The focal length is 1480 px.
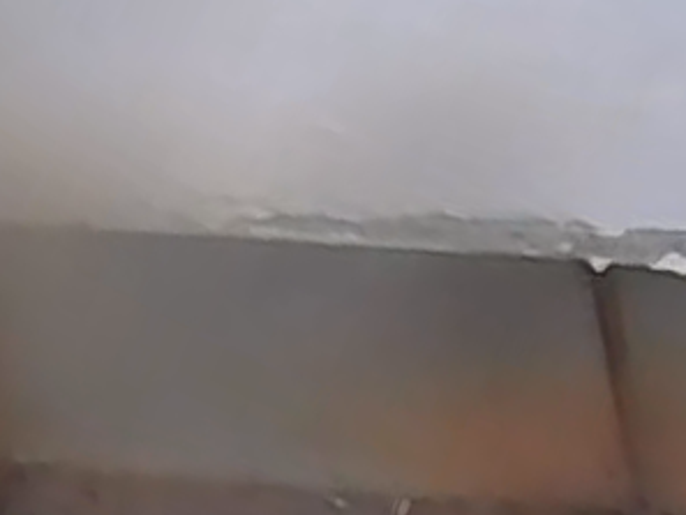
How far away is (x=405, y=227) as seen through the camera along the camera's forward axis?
1.672ft

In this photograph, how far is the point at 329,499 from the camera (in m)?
0.79

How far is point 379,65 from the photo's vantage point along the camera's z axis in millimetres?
472

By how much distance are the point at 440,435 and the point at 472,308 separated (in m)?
0.09

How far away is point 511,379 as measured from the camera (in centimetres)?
74.7

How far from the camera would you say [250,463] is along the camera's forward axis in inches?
30.83

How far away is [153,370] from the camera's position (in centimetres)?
76.0

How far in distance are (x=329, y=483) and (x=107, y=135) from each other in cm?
34.1

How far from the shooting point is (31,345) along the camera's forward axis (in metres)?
0.76

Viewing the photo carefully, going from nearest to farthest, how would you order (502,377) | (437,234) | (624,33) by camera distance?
(624,33)
(437,234)
(502,377)

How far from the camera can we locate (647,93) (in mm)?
481

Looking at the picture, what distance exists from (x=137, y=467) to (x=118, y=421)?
0.091ft

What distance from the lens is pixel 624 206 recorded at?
0.51 metres

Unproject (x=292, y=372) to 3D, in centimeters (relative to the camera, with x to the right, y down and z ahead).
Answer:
(-2.6, 5.9, 75.5)

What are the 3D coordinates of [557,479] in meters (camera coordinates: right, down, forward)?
(0.111, 0.115, 0.784)

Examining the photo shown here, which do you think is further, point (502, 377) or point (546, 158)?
point (502, 377)

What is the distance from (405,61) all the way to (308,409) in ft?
1.08

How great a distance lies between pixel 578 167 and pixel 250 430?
32.6 cm

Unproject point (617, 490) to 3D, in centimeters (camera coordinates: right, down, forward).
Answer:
(14.2, 12.1, 78.8)

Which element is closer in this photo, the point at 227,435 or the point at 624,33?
the point at 624,33

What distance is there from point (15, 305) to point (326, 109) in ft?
1.04

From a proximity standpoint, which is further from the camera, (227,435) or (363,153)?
(227,435)

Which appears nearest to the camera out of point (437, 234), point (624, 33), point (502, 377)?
point (624, 33)
